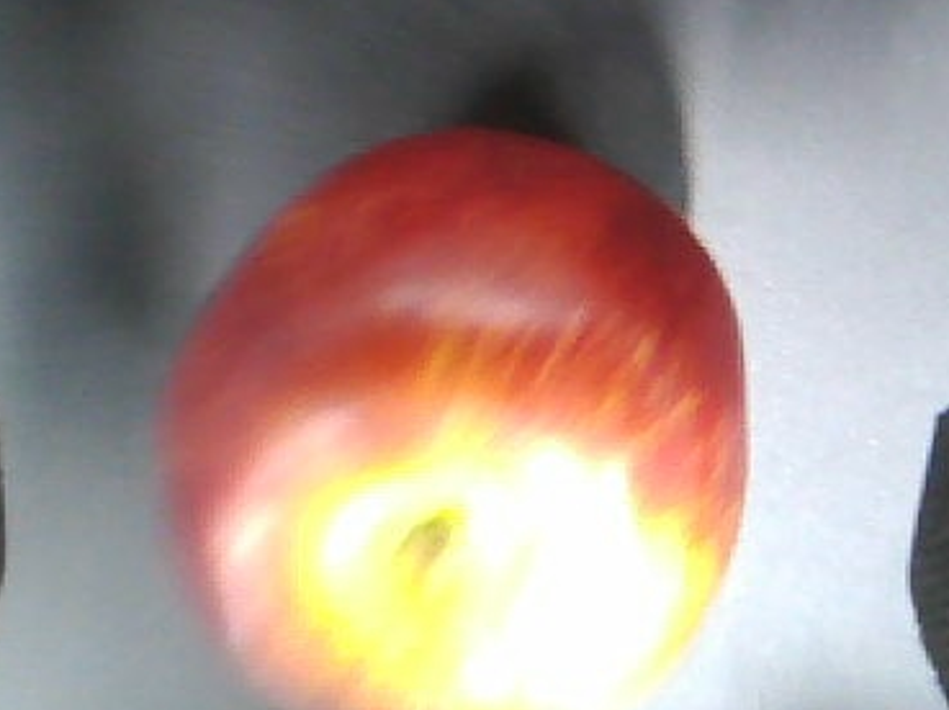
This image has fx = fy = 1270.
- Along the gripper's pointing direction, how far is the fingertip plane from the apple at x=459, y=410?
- Around 2.5 cm
